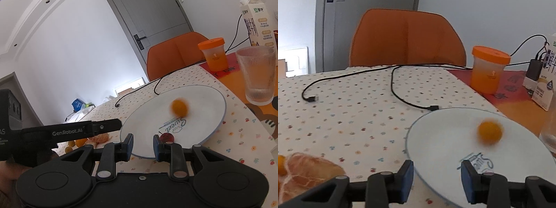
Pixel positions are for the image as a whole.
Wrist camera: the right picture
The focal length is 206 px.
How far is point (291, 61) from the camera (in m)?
1.293
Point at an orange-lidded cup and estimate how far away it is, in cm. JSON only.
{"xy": [489, 70], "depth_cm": 48.7}
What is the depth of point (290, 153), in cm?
22.5
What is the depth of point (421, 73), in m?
0.551
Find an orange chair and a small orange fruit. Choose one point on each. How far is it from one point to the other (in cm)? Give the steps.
Orange chair: pixel (408, 40), depth ≈ 78.1 cm
Small orange fruit: pixel (490, 132), depth ≈ 29.4 cm
Gap across the image ≈ 38.5 cm
Depth gap = 78.1 - 29.4 = 48.7 cm
Total distance = √(gap across the image² + depth gap²) = √(38.5² + 48.7²) = 62.1 cm
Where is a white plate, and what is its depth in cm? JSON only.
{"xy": [441, 141], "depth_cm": 29.3}
